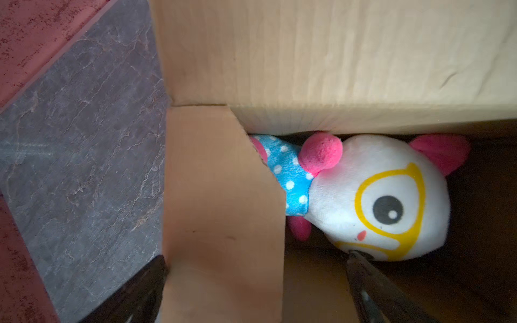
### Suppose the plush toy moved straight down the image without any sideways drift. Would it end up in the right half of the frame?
Yes

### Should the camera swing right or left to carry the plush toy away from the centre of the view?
Left

